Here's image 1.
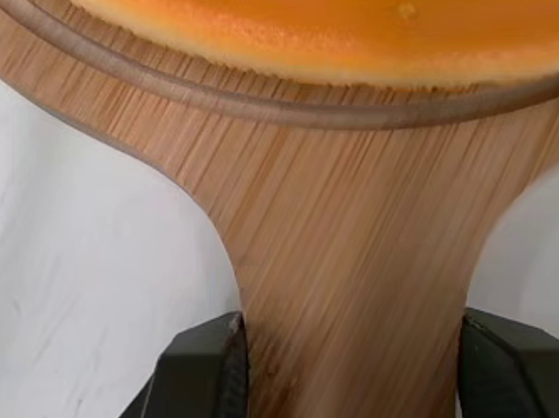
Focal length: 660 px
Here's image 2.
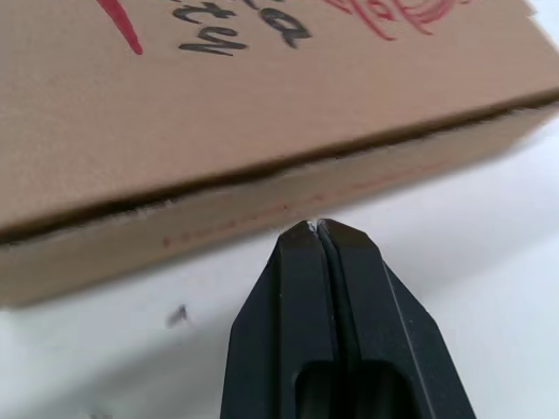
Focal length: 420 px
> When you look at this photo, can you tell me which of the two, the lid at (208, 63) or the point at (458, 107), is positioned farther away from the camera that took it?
The point at (458, 107).
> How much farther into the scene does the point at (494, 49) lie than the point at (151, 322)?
27 mm.
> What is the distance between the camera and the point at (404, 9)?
139 mm.
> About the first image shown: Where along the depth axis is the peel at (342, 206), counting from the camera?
97 mm.
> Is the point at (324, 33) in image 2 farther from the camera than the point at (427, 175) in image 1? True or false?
True.
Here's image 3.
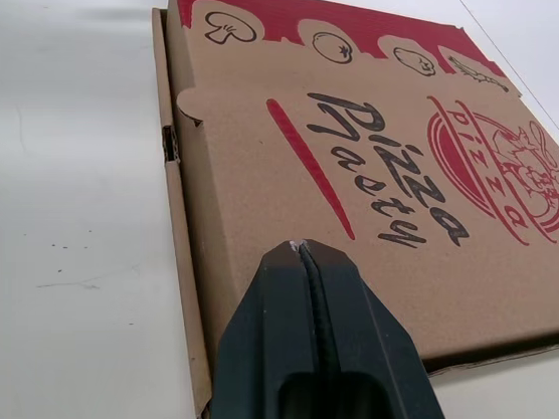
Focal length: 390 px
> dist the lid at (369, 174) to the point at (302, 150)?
25 mm.
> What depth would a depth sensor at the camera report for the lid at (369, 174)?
139 mm.
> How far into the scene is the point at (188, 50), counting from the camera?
151 mm.
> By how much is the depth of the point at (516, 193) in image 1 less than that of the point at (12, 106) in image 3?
101 mm.
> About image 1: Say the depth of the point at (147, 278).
108 mm.
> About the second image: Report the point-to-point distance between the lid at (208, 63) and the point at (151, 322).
71 mm.
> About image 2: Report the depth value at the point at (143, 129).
92 mm.
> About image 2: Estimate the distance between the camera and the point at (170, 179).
88 mm.
